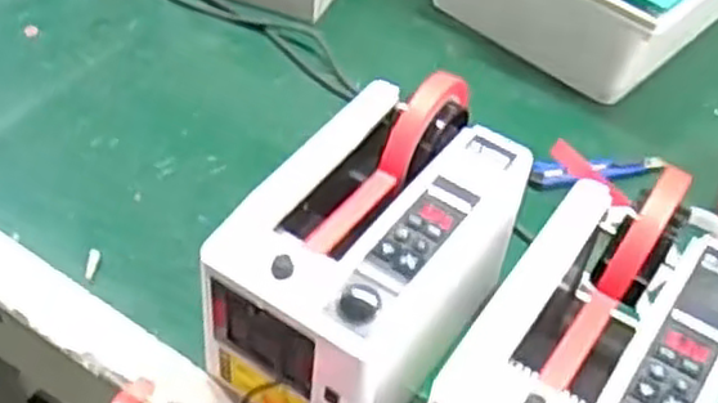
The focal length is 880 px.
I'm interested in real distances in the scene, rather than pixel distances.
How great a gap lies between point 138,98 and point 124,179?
117 mm

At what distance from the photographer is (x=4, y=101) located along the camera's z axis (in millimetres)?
821

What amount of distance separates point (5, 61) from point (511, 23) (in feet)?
1.646

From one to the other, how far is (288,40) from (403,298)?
1.476 feet

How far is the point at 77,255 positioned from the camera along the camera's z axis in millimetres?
707

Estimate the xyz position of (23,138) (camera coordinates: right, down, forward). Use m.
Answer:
(-0.306, -0.058, 0.794)

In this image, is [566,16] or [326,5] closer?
[566,16]

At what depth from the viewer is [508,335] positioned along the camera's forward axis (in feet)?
1.722

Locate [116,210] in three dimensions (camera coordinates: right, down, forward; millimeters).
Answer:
(-207, 8, 743)

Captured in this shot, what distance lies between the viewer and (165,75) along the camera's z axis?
0.883m

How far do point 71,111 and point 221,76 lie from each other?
0.150 meters

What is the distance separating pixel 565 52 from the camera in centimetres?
85.5

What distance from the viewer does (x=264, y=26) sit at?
0.923 meters

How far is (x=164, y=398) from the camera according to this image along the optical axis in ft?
2.035

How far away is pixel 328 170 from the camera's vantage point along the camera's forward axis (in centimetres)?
60.5

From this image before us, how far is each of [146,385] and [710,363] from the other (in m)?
0.374

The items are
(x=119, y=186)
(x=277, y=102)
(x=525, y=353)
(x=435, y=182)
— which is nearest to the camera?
(x=525, y=353)

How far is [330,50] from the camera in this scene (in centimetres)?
89.4

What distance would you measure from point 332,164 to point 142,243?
8.20 inches

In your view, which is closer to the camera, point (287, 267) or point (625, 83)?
point (287, 267)

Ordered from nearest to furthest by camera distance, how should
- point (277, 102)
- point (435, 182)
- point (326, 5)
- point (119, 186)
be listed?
point (435, 182) < point (119, 186) < point (277, 102) < point (326, 5)

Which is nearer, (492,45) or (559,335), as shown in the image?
(559,335)

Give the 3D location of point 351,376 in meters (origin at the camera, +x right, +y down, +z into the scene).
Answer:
(-0.004, 0.106, 0.535)
